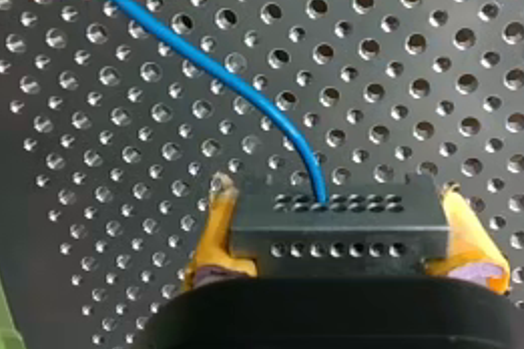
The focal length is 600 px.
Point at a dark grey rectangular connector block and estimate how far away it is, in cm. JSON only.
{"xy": [368, 235], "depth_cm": 10.8}
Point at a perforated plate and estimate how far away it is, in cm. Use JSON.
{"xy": [486, 25], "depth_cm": 25.1}
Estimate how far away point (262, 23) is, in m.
0.261
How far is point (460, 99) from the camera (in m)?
0.264
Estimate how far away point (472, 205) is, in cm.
28.8
